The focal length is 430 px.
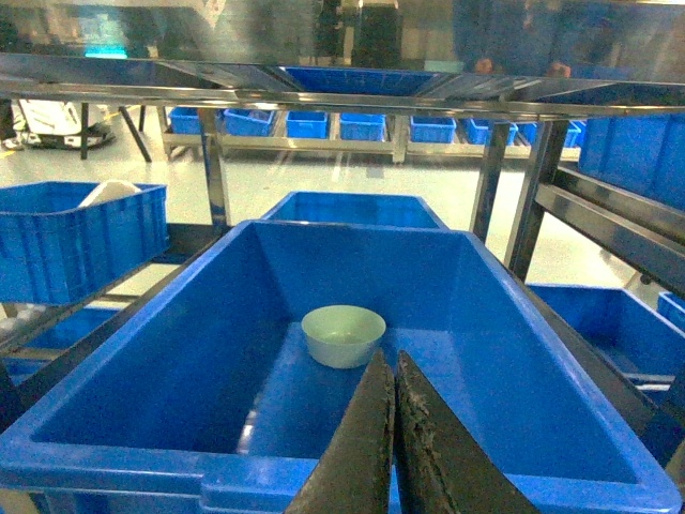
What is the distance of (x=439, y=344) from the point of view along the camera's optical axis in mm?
664

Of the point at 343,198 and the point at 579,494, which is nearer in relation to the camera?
the point at 579,494

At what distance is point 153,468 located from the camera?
215mm

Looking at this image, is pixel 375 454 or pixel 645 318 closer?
pixel 375 454

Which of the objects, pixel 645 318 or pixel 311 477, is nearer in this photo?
pixel 311 477

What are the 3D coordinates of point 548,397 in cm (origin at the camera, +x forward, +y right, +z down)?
(33.6, 15.6, 10.4)

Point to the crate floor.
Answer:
(280, 402)

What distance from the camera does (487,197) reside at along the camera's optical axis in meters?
1.038

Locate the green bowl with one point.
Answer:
(343, 335)

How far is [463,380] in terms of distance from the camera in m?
0.580

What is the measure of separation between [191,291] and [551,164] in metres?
0.845

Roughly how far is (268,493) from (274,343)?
0.442m

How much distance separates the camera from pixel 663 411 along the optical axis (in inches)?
16.80

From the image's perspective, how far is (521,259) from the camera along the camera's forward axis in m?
1.050

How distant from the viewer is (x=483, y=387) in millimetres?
504

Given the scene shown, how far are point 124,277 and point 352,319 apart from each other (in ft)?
1.793

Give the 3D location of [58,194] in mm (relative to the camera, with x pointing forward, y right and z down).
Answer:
(1105, -756, -187)

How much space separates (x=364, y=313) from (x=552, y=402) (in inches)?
13.89

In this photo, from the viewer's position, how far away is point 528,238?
3.371 feet
